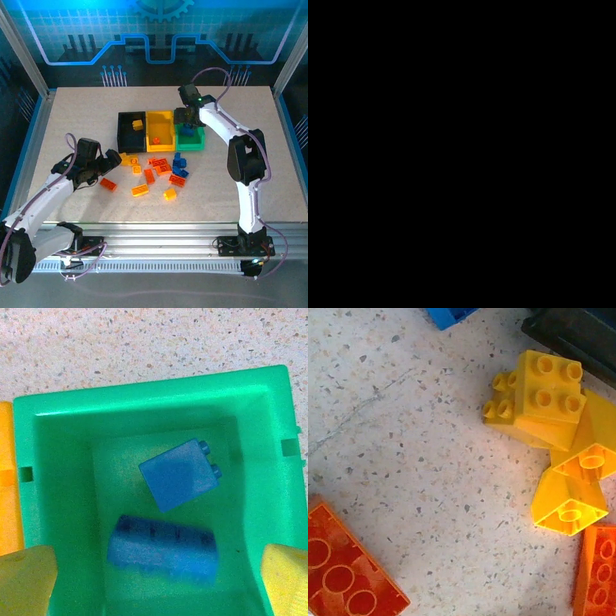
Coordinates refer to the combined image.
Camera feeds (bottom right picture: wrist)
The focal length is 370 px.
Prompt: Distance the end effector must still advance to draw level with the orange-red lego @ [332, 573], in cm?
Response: Approximately 4.5 centimeters.

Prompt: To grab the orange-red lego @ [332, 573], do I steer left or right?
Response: Left.

